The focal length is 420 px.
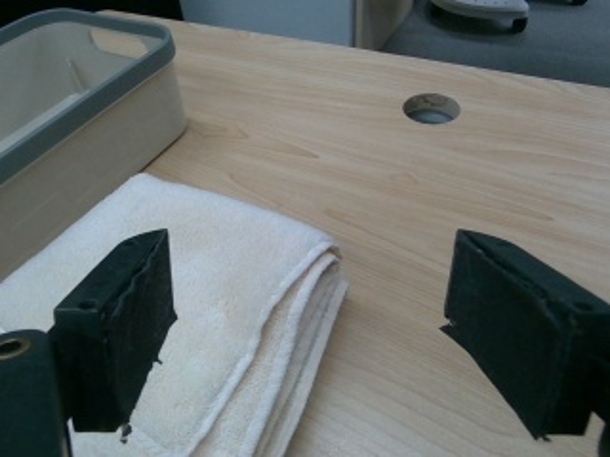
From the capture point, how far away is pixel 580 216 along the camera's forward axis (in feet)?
0.947

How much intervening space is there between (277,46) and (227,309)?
0.385 m

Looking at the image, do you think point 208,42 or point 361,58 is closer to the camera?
point 361,58

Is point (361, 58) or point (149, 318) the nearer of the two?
point (149, 318)

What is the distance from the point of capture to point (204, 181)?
1.104 feet

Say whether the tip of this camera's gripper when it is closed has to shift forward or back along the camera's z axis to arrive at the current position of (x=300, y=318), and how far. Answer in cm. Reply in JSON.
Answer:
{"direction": "forward", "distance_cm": 8.5}

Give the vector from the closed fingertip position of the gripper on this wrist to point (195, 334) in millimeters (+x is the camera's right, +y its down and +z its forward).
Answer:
(-53, 45, 83)

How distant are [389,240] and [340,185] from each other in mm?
64

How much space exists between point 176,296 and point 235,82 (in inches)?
11.81

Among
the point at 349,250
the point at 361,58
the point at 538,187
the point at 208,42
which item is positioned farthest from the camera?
the point at 208,42

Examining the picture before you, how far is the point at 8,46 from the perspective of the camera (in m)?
0.376

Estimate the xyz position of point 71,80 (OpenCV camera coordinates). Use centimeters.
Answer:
(-25.7, -16.3, 43.5)

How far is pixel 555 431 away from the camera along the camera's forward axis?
0.071 m

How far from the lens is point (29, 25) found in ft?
1.269

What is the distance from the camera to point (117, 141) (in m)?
0.310

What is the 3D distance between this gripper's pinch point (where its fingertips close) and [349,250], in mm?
171

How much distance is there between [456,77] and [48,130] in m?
0.360

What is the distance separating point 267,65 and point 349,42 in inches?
43.54

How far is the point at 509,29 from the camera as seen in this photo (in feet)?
5.380

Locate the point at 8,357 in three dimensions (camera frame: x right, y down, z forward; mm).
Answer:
(-44, 19, 58)

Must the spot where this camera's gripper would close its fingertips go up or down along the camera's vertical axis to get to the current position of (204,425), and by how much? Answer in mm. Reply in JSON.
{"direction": "down", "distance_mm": 76}

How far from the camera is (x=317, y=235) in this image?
219mm

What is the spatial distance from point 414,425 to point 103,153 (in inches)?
10.79

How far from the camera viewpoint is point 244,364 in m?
0.185

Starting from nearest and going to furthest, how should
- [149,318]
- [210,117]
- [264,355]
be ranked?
[149,318] < [264,355] < [210,117]

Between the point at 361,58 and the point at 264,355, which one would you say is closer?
the point at 264,355

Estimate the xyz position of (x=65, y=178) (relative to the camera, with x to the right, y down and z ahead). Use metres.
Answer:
(-0.169, -0.036, 0.281)
